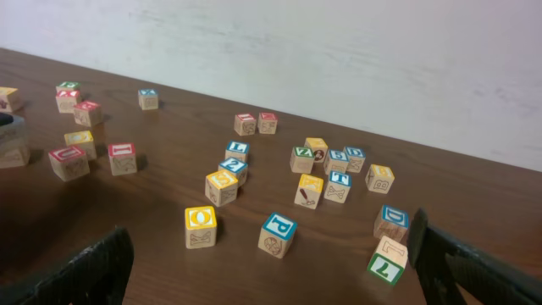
Operator: How far is the block at pixel [279, 227] laterally from where the fingertips are?
Robot: 0.4 inches to the right.
Operator: Where does the numbered cube at pixel [386, 266] sit relative to the end effector, in its frame, along all three axes?
Robot: 4.8 inches to the right; 6.1 inches down; 5.4 inches forward.
Operator: How far is the block at pixel [279, 227] in front of your fingers, counting only the gripper's forward direction?
Robot: 6.0 inches.
